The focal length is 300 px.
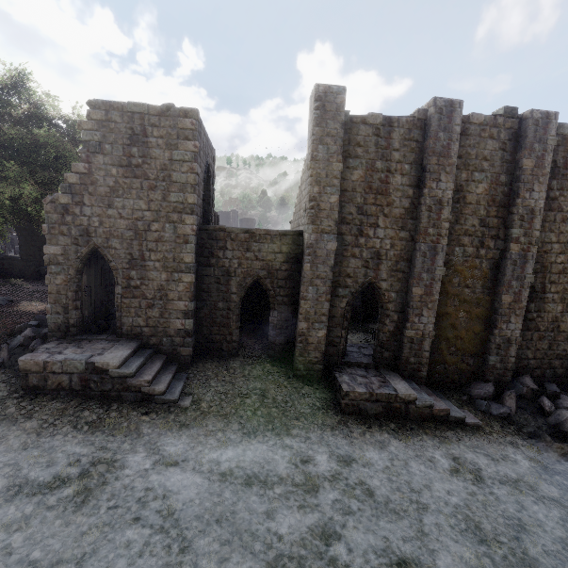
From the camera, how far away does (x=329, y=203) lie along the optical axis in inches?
512

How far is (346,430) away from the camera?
11555 millimetres

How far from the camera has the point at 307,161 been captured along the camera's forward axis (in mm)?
13618

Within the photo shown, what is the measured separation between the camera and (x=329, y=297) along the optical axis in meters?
13.6

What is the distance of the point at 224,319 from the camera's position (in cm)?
1456

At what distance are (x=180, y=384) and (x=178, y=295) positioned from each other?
147 inches

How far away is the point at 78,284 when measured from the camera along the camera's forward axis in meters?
12.7

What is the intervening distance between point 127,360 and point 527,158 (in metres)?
18.7

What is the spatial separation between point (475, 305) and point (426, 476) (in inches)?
322

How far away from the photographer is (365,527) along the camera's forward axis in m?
8.23

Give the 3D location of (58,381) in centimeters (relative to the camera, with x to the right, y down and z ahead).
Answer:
(-818, 355, 1077)

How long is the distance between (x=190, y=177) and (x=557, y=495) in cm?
1741

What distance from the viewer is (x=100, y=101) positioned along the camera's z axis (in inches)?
459

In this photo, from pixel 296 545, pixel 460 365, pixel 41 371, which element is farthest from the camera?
pixel 460 365

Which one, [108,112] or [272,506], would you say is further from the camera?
[108,112]

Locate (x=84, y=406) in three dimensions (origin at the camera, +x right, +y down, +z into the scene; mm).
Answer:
(-7024, 4299, 10445)

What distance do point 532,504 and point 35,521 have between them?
14.2m

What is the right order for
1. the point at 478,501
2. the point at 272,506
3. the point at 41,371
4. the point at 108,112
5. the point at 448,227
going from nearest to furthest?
the point at 272,506 → the point at 478,501 → the point at 41,371 → the point at 108,112 → the point at 448,227

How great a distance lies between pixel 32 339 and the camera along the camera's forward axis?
41.6 ft

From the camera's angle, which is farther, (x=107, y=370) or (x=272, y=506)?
(x=107, y=370)

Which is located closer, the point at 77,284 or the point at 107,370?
the point at 107,370

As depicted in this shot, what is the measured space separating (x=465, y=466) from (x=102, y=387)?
13.2 metres

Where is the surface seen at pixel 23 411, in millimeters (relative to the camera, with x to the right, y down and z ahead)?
(-8700, 4234, 9862)
